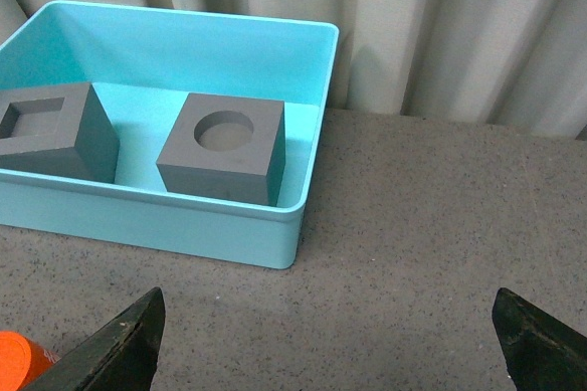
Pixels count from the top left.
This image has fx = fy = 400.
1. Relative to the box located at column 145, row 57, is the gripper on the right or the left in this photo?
Right
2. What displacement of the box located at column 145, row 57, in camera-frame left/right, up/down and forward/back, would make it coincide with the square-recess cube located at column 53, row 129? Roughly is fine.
Left by 4 centimetres, down by 10 centimetres, back by 11 centimetres
